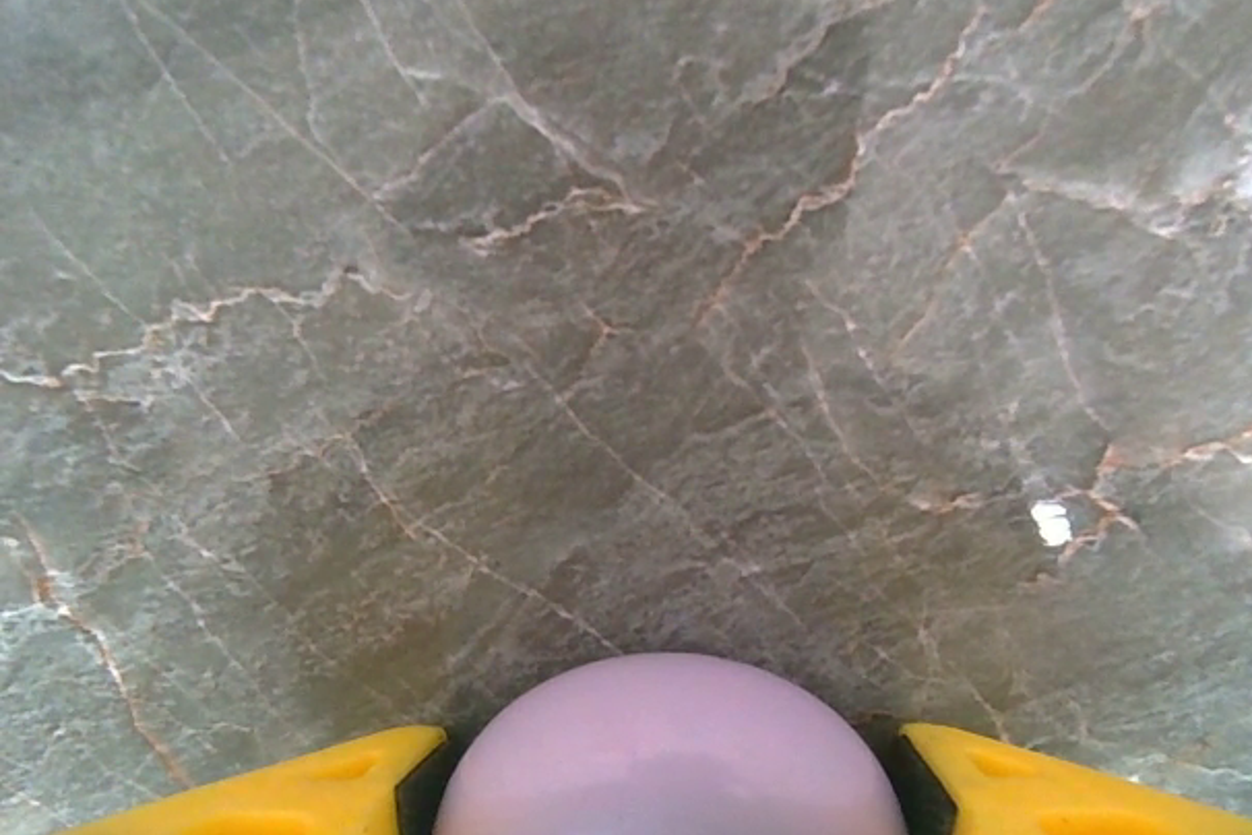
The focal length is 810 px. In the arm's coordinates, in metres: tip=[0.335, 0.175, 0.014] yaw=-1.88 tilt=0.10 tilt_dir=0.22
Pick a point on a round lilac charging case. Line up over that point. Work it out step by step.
Round lilac charging case: at (672, 815)
Spot straight below the gripper: (672, 760)
Error right in the picture: about 0.001 m
Error up in the picture: about 0.010 m (measured in the arm's xy plane; from this camera angle, the point appears below the landing spot)
Picture right, in the arm's axes = (cos(yaw), sin(yaw)) = (cos(-1.88), sin(-1.88)) = (-0.304, -0.953)
Picture up, in the arm's axes = (-sin(yaw), cos(yaw)) = (0.953, -0.304)
Move = error right * picture right + error up * picture up = 0.001 * (-0.304, -0.953) + 0.010 * (0.953, -0.304) = (0.009, -0.004) m
Goal = tip + move = (0.335, 0.175) + (0.009, -0.004) = (0.344, 0.171) m
Length of the move = sqrt(0.009^2 + (-0.004)^2) = 0.010 m
Already lined up (within 0.02 m)? 0.010 < 0.02, so yes
